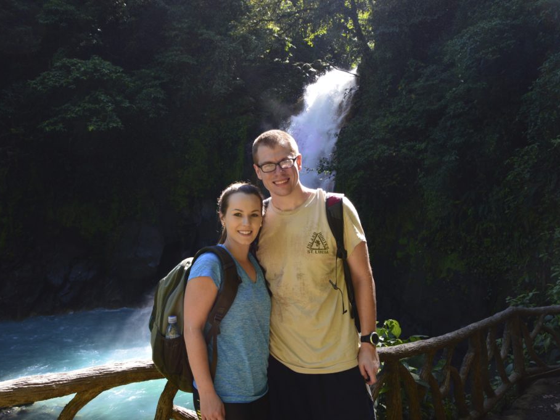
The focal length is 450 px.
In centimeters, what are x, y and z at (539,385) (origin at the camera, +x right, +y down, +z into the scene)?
(233, 158, 408)

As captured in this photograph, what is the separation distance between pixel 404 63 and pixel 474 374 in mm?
8151

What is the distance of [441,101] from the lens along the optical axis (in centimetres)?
795

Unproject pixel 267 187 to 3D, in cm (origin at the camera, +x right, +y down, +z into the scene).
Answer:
(-5, -10, 189)

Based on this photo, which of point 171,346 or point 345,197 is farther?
point 345,197

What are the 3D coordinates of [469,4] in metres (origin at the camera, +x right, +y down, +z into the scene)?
(3.74, -4.05, 8.90)

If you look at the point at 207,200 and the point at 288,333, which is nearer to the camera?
the point at 288,333

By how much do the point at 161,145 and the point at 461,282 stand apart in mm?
8923

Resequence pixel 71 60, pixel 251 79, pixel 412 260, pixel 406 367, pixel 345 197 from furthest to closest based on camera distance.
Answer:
pixel 251 79
pixel 71 60
pixel 412 260
pixel 406 367
pixel 345 197

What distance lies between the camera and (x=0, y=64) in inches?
460

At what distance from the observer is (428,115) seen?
27.5 feet

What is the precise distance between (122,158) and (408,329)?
8.88m

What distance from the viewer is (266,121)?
12675mm

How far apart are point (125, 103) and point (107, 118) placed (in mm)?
595

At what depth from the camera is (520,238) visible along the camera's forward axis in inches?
258

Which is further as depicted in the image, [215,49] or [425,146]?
[215,49]

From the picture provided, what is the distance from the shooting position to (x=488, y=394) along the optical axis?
3.68 metres

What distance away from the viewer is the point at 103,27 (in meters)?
13.4

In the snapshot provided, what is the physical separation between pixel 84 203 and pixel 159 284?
1174cm

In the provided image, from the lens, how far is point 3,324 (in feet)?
33.8

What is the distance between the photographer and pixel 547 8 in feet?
20.9

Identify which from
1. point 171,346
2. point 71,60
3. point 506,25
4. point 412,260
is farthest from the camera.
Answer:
point 71,60

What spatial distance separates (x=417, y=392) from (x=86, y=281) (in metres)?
10.7
